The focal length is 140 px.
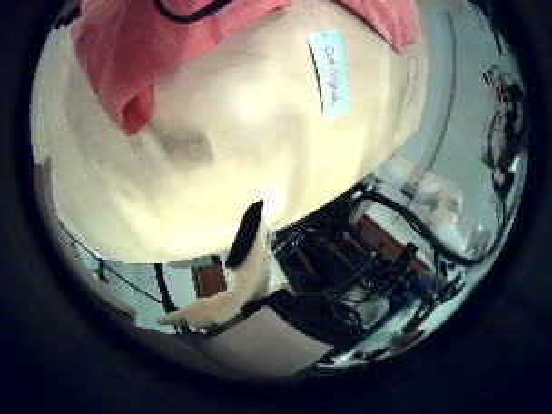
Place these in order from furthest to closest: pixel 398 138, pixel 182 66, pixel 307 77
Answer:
1. pixel 398 138
2. pixel 307 77
3. pixel 182 66

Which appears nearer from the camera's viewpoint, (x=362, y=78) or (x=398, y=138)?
(x=362, y=78)

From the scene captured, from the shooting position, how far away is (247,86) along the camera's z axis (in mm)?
67

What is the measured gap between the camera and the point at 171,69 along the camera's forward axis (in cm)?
4.0

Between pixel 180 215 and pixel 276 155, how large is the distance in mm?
118

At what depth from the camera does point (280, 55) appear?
5.5cm

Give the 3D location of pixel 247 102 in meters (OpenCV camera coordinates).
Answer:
(-0.022, -0.071, 0.077)

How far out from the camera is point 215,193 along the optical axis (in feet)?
0.426

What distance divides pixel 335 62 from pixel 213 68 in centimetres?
11.3

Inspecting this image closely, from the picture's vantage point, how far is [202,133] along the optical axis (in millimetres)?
82

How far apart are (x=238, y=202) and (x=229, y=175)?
0.039 meters

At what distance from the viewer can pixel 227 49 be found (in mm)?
42

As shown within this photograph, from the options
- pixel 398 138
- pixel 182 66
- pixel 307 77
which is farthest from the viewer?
pixel 398 138

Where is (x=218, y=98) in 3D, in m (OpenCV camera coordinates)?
(-0.041, -0.067, 0.067)

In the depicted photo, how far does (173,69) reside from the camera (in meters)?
0.041

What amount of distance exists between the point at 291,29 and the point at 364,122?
16.4cm

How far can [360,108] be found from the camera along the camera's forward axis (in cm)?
12.8

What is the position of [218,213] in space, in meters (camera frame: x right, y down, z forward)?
(-0.061, 0.010, 0.153)

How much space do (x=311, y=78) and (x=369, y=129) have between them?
0.154 metres

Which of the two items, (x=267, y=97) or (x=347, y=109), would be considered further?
(x=347, y=109)

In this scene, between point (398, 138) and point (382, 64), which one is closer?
point (382, 64)

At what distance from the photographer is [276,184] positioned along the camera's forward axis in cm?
15.6

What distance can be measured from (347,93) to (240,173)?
0.478 feet
